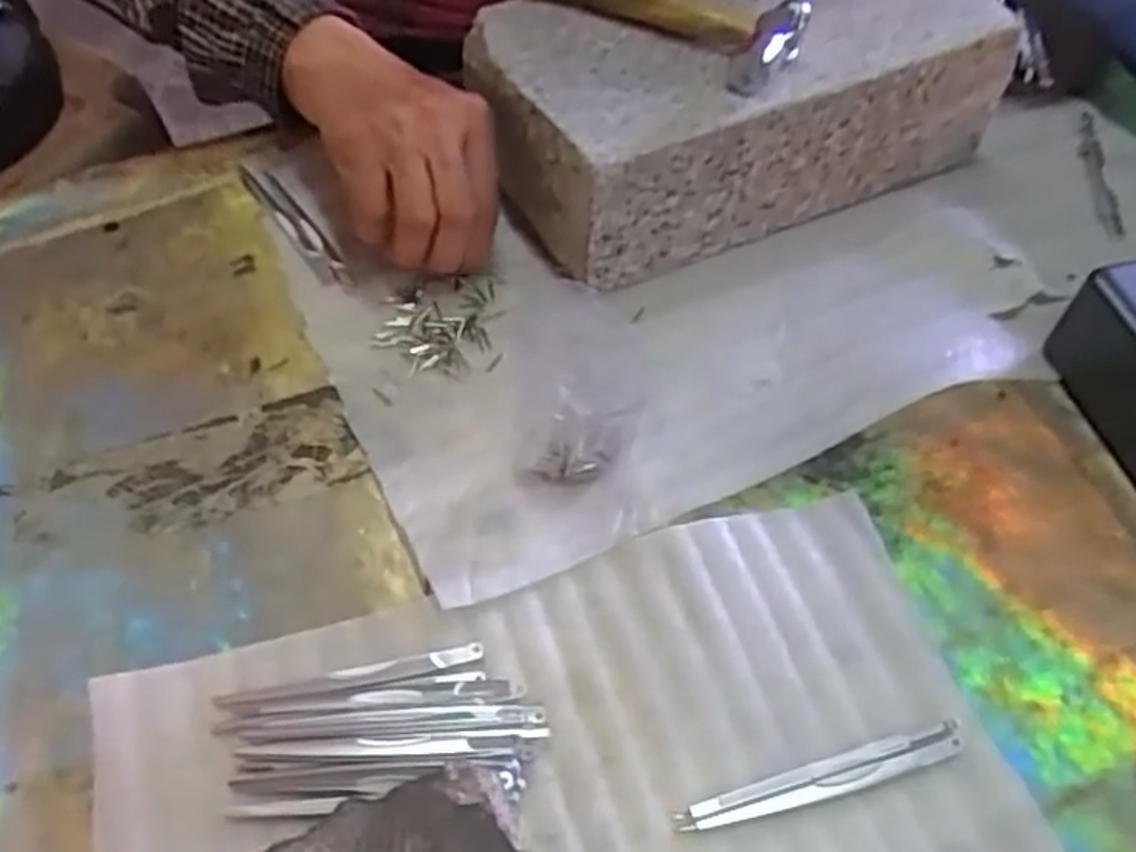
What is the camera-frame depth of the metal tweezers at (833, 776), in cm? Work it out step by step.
Edges: (678, 830), (957, 735)
Real span across the view ≈ 10.5 cm
Span in the image = √((957 - 678)² + (830 - 735)²) = 295 px
Focal length ≈ 920 px
Distance = focal length × real span / span in the image = 920 × 10.5 / 295 = 32.7 cm
